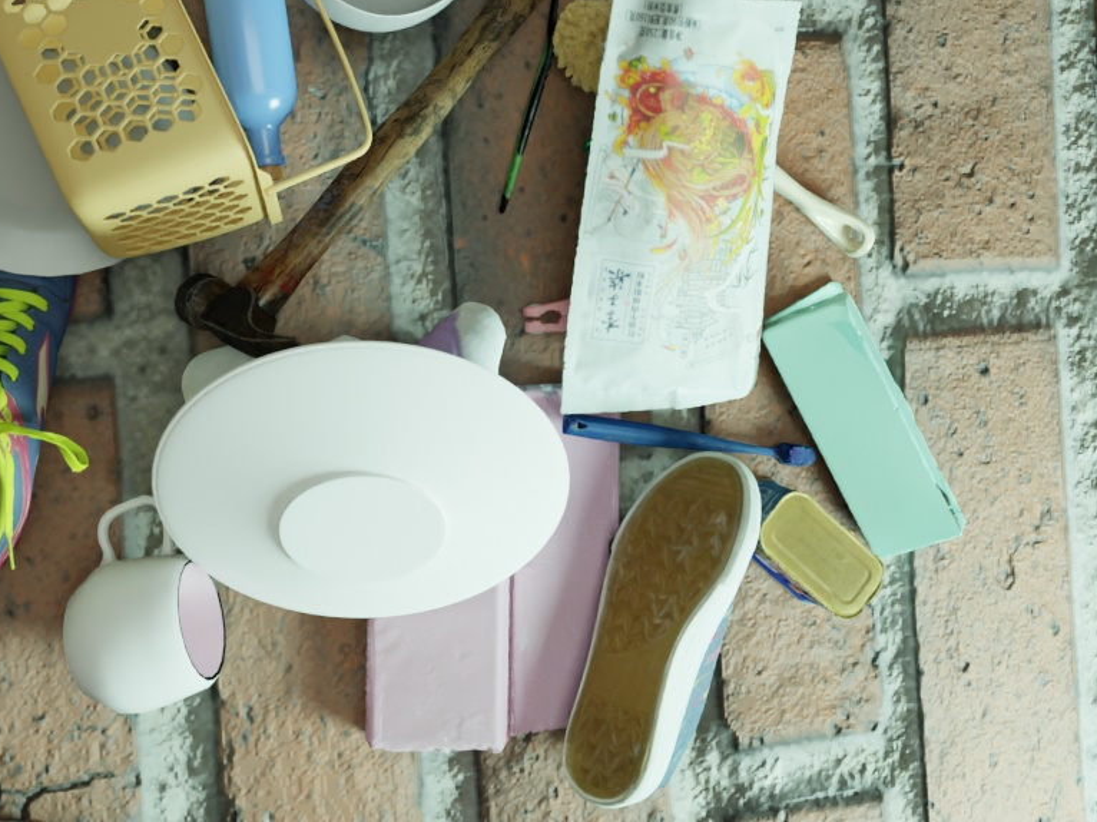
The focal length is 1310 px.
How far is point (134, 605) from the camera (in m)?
0.73
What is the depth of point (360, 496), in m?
0.71
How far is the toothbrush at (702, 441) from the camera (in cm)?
87.5
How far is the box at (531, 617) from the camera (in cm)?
84.0
